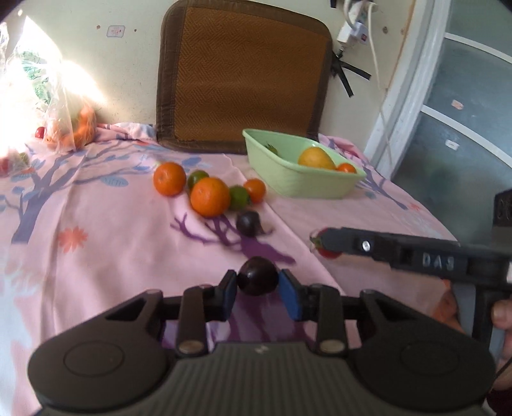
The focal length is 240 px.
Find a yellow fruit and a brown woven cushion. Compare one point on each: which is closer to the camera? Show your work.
Yellow fruit: at (313, 156), depth: about 35.1 cm
Brown woven cushion: at (239, 64), depth: about 40.3 cm
Comparison: 35.1 < 40.3
Closer: yellow fruit
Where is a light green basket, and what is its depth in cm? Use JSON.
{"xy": [288, 178], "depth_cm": 30.3}
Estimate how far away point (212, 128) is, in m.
0.463
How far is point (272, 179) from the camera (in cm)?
32.9
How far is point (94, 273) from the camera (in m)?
0.145
